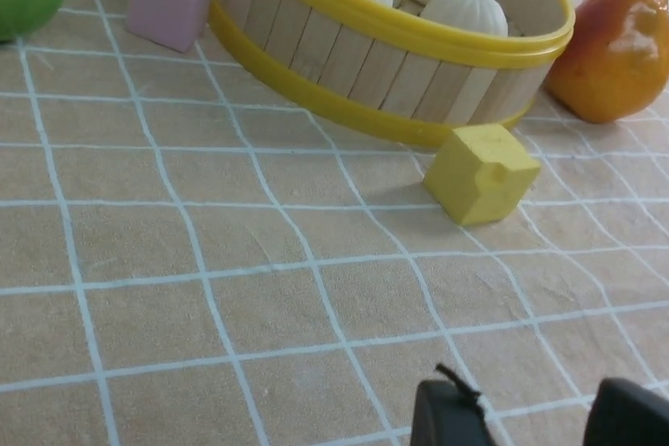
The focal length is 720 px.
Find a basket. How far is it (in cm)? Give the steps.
Pixel: (406, 77)
Edges: (230, 52), (560, 52)
Span in pixels = 560 - 230 = 330 px
Physical span: about 17.7 cm
Depth = focal length * physical span / span in pixels = 720 * 17.7 / 330 = 38.6 cm
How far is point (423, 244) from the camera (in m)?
0.333
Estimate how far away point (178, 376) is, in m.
0.245
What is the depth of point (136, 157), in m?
0.317
